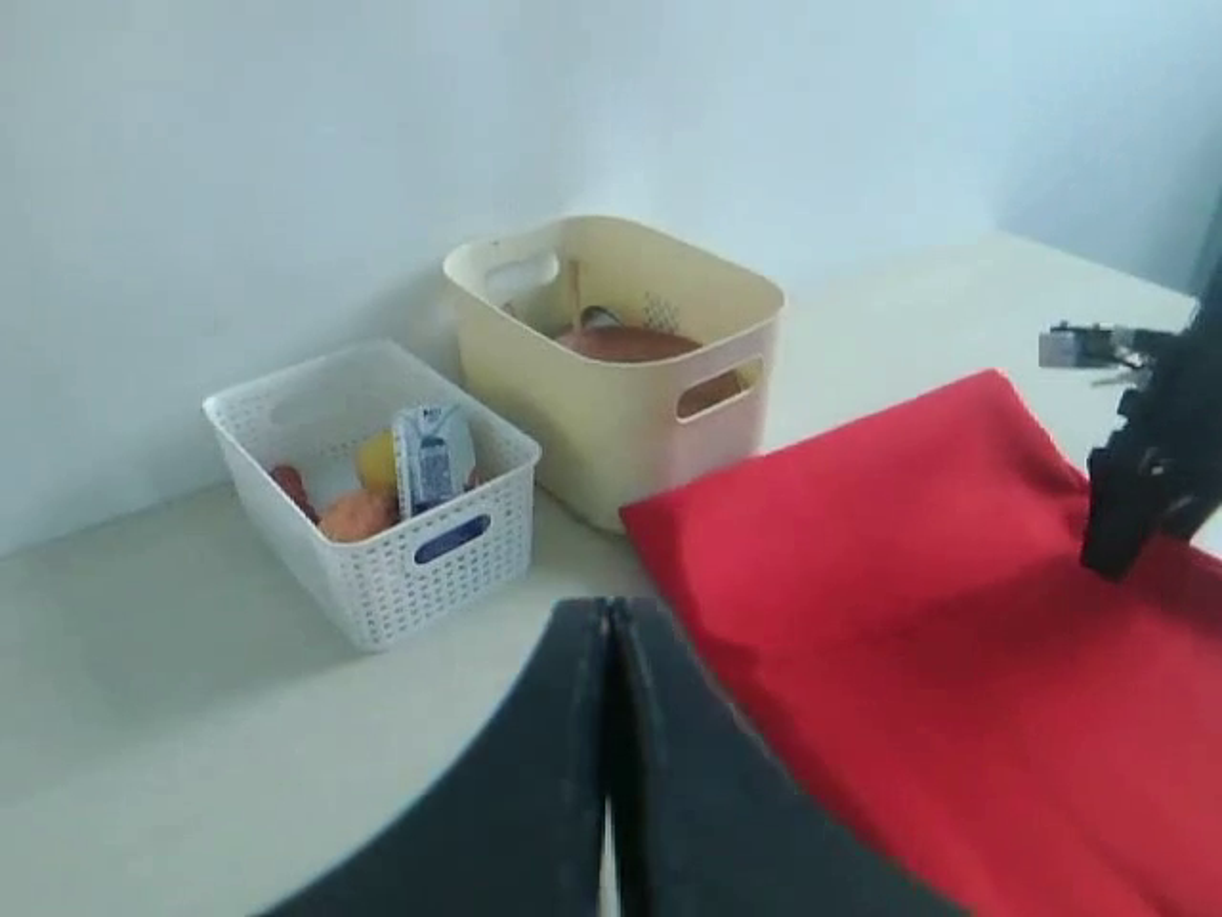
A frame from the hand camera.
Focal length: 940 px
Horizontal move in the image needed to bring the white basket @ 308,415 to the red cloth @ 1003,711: right.
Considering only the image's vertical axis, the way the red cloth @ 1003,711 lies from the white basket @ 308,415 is down.
